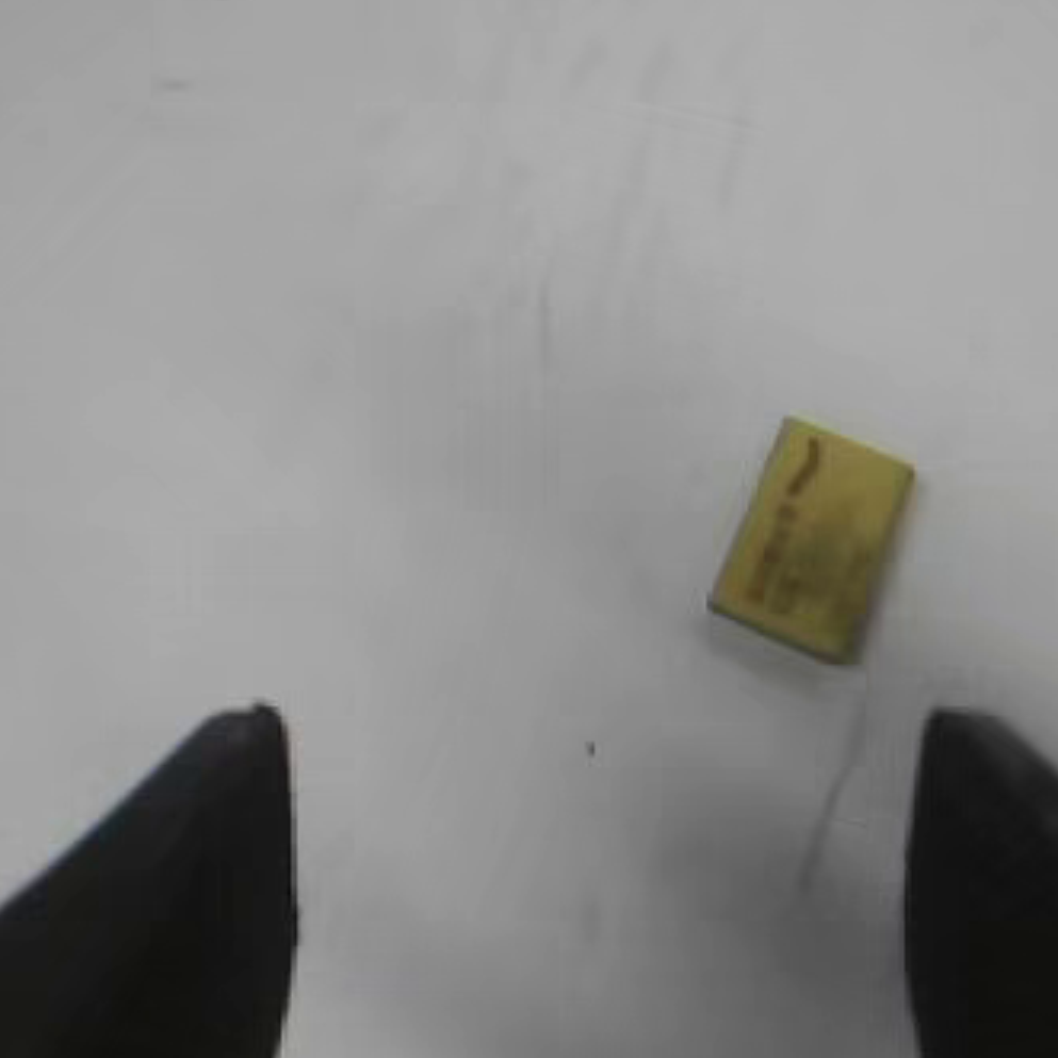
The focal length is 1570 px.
Depth reading at the eraser, in millimetres?
About 231 mm
teleop here, will the eraser fit between the pads at 10 mm open? (Y/N)
N
How big is the eraser along its longest side, in millimetres?
About 32 mm
